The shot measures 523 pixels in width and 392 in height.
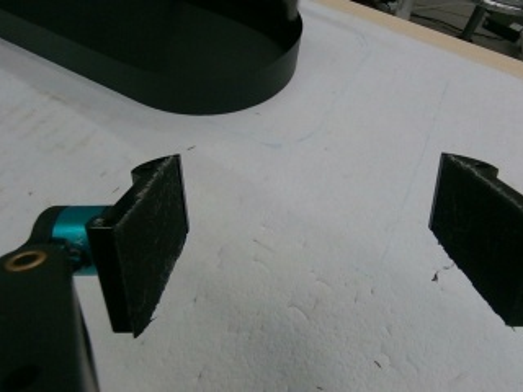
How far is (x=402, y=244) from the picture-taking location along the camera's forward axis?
7.60 inches

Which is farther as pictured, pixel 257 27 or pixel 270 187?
pixel 257 27

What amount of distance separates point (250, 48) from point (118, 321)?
0.266 m

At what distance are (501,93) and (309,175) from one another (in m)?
0.198

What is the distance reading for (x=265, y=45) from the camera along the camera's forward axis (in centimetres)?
30.0

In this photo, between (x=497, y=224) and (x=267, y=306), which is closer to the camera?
(x=497, y=224)

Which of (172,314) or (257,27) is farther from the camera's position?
(257,27)

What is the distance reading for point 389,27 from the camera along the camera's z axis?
1.136ft

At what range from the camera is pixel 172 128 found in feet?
0.775

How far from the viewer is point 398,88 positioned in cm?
27.9

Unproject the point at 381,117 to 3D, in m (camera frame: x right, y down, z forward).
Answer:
(0.089, -0.059, 0.258)

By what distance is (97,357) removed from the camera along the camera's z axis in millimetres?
152

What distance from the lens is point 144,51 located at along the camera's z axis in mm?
285

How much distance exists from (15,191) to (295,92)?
189 mm

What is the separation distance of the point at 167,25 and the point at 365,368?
300 mm

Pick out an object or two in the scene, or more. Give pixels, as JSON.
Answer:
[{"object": "tray", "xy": [180, 77]}]

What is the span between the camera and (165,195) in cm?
9.8

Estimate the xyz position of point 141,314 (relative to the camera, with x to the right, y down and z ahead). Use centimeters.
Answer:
(-2.7, 2.7, 8.2)
